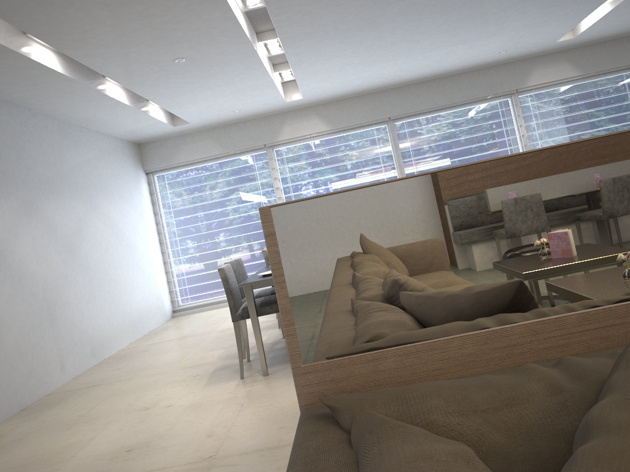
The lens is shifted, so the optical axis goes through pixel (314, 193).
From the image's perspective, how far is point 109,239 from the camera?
617 centimetres

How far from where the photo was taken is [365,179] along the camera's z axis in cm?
769

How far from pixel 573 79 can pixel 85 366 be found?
6914 mm

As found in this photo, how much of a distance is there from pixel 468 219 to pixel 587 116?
7.42 m

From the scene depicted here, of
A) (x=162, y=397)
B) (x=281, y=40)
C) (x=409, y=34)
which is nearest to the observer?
(x=162, y=397)

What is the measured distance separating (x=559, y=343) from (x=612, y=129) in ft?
24.6

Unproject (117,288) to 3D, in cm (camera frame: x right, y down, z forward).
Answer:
(-222, 107, 612)

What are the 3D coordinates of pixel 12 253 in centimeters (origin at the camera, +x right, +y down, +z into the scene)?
(-244, 49, 439)

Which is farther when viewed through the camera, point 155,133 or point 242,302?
point 155,133

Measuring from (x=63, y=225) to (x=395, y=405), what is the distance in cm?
510

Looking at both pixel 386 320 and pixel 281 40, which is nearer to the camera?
pixel 386 320

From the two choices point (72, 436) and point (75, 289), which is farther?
point (75, 289)

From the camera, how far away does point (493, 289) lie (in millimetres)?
1052

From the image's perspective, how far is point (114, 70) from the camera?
4.51 meters

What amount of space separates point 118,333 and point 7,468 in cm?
307

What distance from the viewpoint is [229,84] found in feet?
18.5

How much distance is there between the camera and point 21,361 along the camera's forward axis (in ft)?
13.8

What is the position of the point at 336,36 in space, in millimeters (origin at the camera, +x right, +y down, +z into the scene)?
(189, -1393, 4831)

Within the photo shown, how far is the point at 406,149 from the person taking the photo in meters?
7.67

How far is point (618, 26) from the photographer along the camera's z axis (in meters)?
6.71

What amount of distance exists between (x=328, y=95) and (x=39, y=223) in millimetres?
3825

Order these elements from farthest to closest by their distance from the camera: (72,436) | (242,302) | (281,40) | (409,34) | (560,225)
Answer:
(409,34) > (281,40) > (242,302) > (72,436) > (560,225)

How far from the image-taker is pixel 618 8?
5.85 meters
